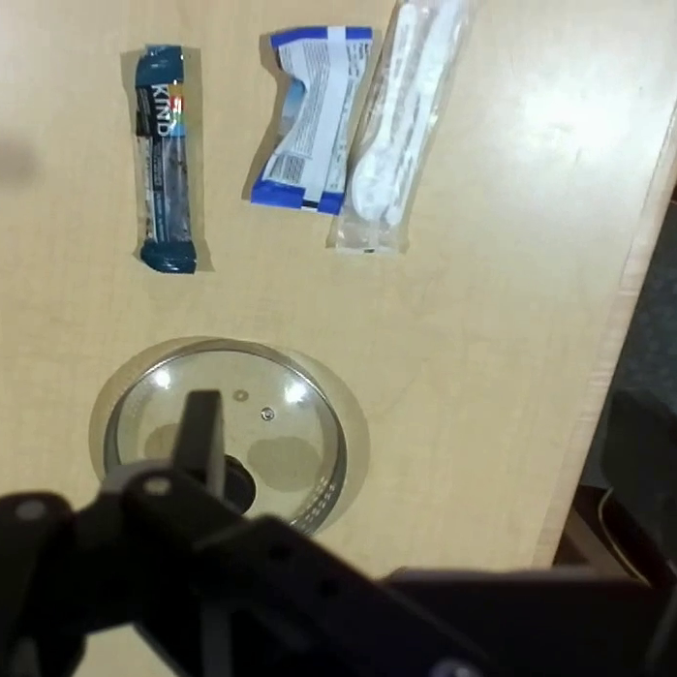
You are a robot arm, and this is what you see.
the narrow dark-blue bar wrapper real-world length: 164 millimeters
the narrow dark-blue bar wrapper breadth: 37 millimeters
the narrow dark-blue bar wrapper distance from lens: 553 millimeters
